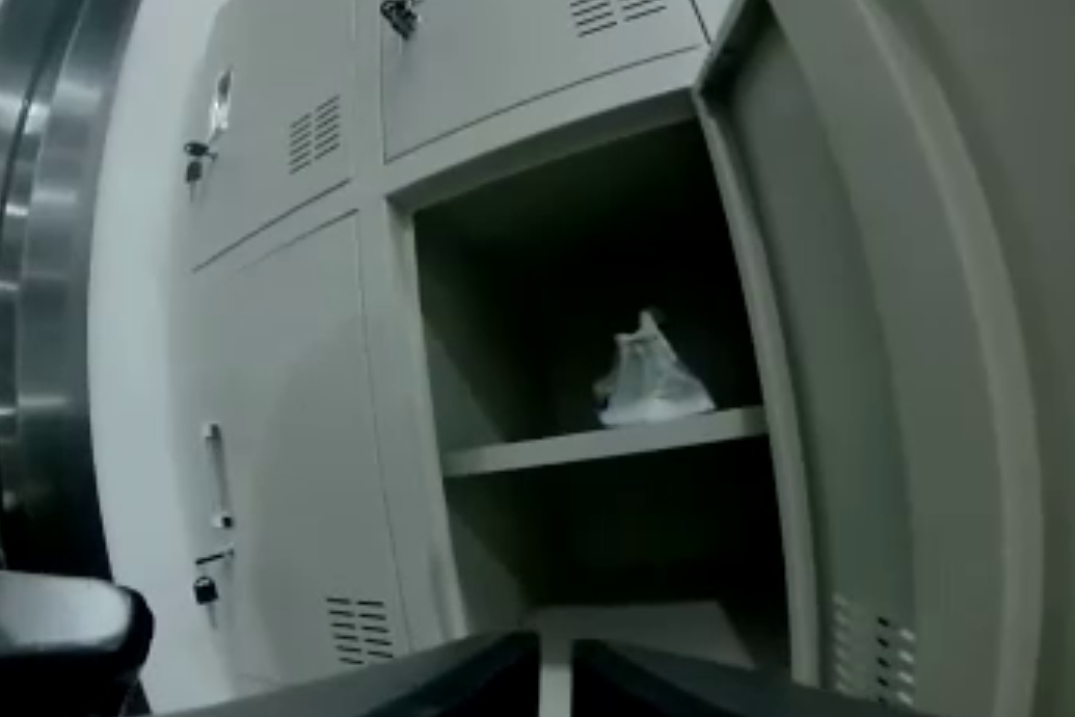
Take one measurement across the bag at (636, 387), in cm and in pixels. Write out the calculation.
Real size ≈ 7.9 cm
Endpoints: (598, 413), (681, 358)
Size in the image = sqrt((681 - 598)^2 + (413 - 358)^2) = 100 px
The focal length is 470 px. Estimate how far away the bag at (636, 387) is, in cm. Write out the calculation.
Depth = focal length * real size / size in the image = 470 * 7.9 / 100 = 37.1 cm
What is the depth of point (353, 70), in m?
0.360
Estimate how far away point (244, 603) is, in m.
0.409
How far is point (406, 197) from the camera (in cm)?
34.7
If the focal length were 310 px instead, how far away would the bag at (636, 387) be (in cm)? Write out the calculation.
Depth = focal length * real size / size in the image = 310 * 7.9 / 100 = 24.5 cm
